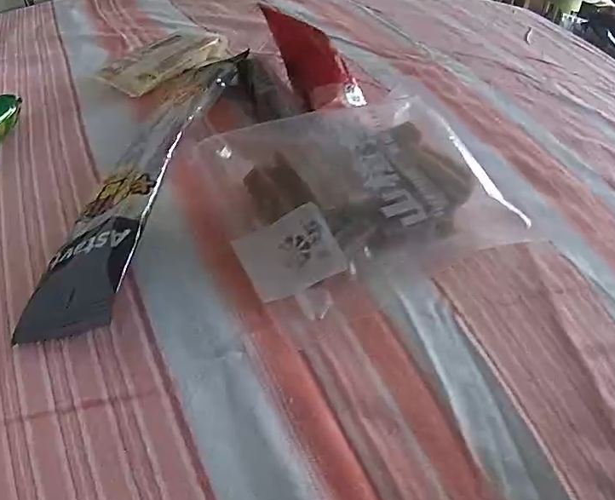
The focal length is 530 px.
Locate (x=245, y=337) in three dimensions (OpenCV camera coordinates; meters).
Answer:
(-0.020, 0.029, 0.171)

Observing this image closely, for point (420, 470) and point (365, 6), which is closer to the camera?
point (420, 470)

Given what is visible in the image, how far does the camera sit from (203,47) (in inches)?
13.11

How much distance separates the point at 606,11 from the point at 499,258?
3.318ft

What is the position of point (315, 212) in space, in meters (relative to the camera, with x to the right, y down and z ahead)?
(0.003, -0.014, 0.196)

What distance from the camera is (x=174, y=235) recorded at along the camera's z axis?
0.204 m

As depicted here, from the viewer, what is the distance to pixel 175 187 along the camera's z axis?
229 millimetres

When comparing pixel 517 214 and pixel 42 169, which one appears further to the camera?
pixel 517 214

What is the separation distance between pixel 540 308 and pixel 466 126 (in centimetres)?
15.6

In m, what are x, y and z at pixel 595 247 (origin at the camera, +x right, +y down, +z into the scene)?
(0.154, -0.011, 0.253)

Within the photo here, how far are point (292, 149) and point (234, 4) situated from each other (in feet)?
1.103

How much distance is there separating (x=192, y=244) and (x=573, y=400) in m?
0.157

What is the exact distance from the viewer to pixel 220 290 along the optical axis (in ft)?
0.606

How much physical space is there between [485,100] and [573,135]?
0.243ft

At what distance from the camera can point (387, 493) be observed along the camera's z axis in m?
0.136

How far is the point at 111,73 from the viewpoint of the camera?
0.293 m

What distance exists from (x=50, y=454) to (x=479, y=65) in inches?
17.59

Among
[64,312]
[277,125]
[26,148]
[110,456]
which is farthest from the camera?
[26,148]

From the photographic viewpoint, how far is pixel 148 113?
0.278m

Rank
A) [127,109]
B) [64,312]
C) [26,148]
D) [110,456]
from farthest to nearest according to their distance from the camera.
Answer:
1. [127,109]
2. [26,148]
3. [64,312]
4. [110,456]

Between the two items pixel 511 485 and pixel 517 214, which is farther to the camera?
pixel 517 214

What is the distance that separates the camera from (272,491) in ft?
0.433

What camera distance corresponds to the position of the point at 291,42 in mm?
310
